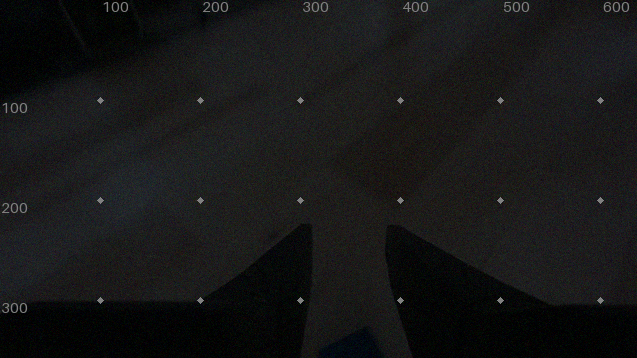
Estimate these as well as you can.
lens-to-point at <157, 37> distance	10.5 inches.
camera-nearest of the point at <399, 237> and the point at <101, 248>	The point at <399, 237>.
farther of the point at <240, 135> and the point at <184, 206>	The point at <240, 135>.
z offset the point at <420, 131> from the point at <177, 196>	1.5 inches.
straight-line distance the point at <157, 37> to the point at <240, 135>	5.7 inches.
